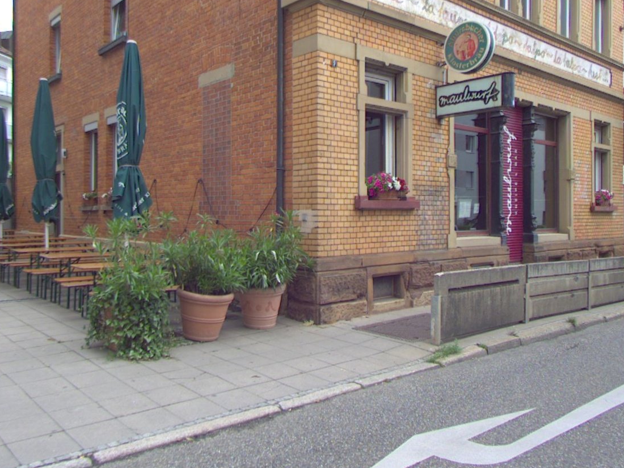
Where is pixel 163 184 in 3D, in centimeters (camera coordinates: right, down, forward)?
(-294, -94, 1087)

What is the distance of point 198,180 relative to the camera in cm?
991

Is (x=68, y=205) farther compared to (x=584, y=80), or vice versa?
(x=68, y=205)

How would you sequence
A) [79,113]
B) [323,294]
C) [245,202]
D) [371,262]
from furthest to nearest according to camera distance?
[79,113], [245,202], [371,262], [323,294]

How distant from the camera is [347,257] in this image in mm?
8001

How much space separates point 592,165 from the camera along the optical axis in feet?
45.3

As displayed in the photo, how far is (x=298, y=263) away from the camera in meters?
7.87

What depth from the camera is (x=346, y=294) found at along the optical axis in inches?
313

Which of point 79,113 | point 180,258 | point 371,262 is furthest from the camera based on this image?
point 79,113

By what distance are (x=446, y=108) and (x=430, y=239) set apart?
209 cm

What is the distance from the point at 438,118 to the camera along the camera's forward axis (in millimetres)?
9514

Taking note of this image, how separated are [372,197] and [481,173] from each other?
4017 millimetres

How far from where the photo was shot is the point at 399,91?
903cm

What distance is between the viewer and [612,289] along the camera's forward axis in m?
10.1

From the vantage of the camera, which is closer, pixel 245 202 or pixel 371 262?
pixel 371 262

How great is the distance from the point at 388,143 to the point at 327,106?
1.70 metres

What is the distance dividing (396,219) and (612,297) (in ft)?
13.9

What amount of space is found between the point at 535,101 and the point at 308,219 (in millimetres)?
6521

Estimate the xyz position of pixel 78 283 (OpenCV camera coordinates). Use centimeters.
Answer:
(-319, 66, 748)

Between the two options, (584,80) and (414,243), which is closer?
(414,243)

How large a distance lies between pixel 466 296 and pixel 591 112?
8.93 metres

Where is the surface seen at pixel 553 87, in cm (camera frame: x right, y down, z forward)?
(514, -303, 1240)

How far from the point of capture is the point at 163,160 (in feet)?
35.6
